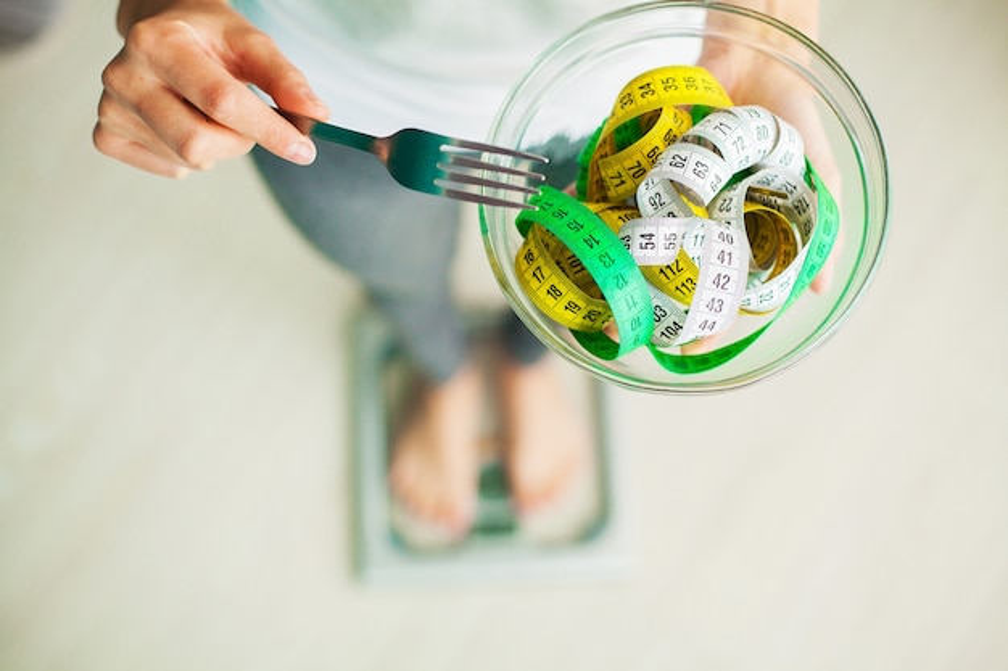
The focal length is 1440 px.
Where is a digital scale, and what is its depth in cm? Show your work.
Pixel: (496, 523)
Opposite edges: (348, 395), (628, 572)
Apparent size = √((628 - 348)² + (572 - 395)²) = 331 px
Actual size ≈ 36.0 cm
Depth = focal length × actual size / apparent size = 1440 × 36.0 / 331 = 156.6 cm
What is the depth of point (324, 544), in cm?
155.9
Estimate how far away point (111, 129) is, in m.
1.067
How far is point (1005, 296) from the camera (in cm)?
159.3
